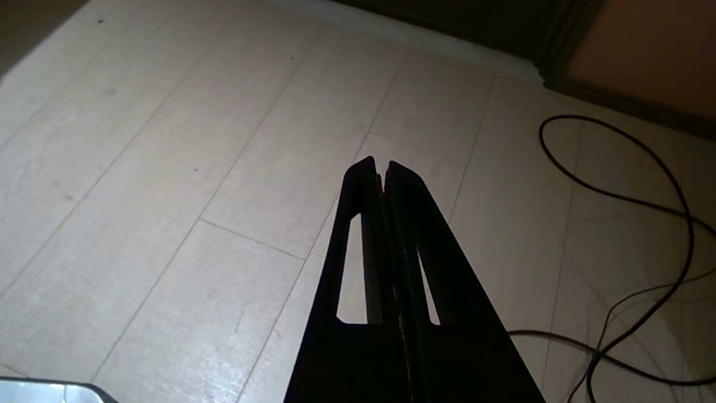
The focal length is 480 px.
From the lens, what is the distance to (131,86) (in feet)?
3.141

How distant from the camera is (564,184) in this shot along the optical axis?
3.064 feet

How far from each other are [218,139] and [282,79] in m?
0.202

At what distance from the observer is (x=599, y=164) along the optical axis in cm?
96.8

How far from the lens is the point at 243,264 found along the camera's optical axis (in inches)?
30.84

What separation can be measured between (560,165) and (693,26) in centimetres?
32.8

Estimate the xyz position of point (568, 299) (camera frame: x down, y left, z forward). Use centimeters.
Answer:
(16.2, -34.9, 81.0)

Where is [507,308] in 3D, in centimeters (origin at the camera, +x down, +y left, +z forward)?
(17.2, -24.2, 79.0)

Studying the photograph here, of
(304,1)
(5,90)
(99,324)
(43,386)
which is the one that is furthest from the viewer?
(304,1)

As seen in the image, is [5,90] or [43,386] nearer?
[43,386]

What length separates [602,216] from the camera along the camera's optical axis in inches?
35.60

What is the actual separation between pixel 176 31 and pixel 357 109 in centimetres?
45.5

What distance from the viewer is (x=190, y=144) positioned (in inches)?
35.32

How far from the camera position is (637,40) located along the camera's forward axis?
92.1 cm

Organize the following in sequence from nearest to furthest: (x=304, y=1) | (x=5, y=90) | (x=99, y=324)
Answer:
(x=99, y=324) → (x=5, y=90) → (x=304, y=1)

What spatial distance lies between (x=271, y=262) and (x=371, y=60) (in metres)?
0.521

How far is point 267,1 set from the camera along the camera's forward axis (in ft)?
3.742

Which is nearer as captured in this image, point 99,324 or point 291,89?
point 99,324

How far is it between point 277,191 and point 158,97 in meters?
0.327

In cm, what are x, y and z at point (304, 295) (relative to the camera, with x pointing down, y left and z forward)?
(15.0, 8.6, 77.2)

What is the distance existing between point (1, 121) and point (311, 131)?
58.0cm

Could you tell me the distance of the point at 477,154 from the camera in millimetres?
955

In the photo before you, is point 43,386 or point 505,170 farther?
point 505,170
